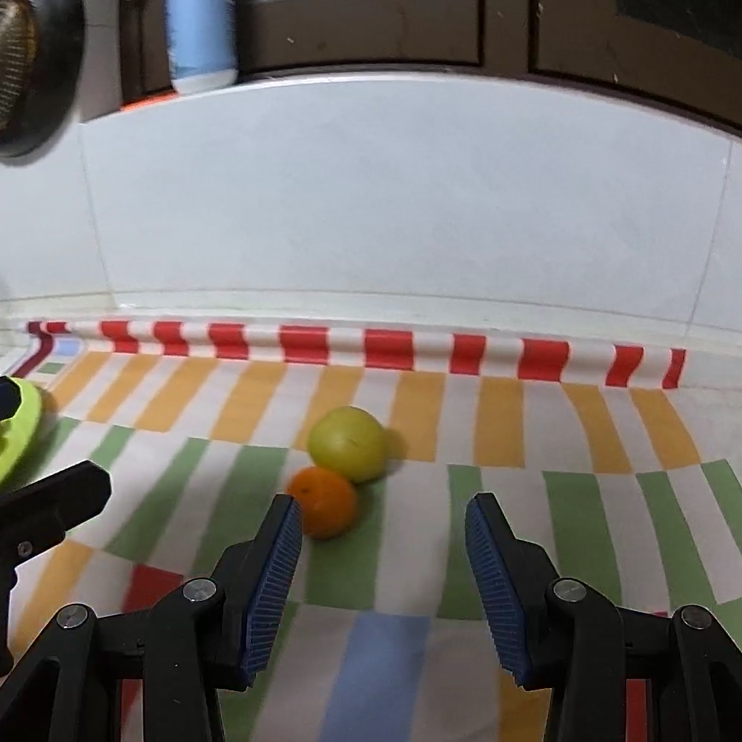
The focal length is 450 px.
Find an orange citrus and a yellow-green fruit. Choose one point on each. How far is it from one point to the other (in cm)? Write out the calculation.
Orange citrus: at (324, 503), depth ≈ 23.7 cm
Yellow-green fruit: at (348, 442), depth ≈ 26.5 cm
Offset across the image ≈ 3.2 cm
Depth offset = 26.5 - 23.7 = 2.8 cm
Distance = √(offset across the image² + depth offset²) = √(3.2² + 2.8²) = 4.3 cm
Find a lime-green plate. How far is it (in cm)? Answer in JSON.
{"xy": [20, 436], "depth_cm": 28.9}
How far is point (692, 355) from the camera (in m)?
0.350
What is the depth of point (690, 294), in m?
0.336
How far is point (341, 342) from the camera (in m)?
0.380
